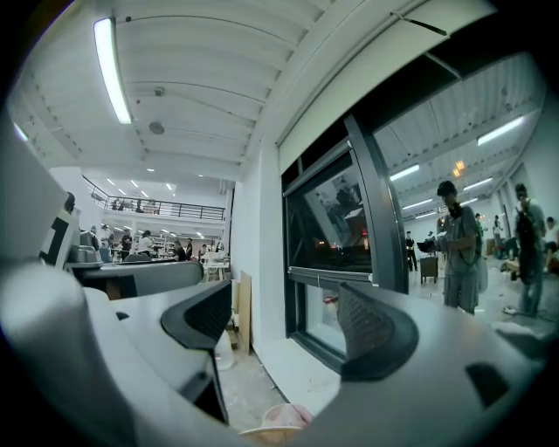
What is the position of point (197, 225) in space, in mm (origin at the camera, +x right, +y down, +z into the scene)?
(-4681, 316, 6426)

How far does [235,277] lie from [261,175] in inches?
76.66

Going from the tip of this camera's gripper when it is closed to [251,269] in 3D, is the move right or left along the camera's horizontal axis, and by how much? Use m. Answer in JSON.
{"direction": "left", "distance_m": 0.325}

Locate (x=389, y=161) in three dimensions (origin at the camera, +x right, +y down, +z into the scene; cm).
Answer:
(72.2, -40.0, 70.3)

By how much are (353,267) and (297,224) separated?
64.4 centimetres

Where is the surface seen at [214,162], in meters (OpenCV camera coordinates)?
(-1.259, -1.041, 2.122)

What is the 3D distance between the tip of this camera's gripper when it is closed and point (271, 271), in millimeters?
1118

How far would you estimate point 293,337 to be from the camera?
1.01 meters

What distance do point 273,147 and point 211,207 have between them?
6.63m

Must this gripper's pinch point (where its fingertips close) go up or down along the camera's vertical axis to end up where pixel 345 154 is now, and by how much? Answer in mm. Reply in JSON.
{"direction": "up", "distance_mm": 455}

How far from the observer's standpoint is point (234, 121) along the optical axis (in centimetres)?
141.7

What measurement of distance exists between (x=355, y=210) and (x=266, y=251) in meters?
0.81

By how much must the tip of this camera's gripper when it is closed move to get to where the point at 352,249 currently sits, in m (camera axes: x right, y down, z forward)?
(0.391, 0.111, 0.569)

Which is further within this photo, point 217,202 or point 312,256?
point 217,202

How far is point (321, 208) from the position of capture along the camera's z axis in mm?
928

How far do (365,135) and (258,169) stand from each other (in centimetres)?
112.3

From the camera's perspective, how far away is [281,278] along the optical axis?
1167 mm

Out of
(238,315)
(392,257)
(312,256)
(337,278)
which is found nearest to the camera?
(392,257)

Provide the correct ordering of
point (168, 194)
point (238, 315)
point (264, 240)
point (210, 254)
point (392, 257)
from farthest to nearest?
1. point (168, 194)
2. point (210, 254)
3. point (238, 315)
4. point (264, 240)
5. point (392, 257)

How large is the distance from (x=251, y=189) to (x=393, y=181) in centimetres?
144.6

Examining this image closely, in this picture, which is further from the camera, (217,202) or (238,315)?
(217,202)

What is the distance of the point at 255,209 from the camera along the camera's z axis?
53.57 inches

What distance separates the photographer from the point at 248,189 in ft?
5.85

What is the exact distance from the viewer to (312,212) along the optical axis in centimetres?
102.1

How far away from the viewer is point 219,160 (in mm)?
2162

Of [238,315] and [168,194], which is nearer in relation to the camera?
[238,315]

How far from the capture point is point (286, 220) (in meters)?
1.31
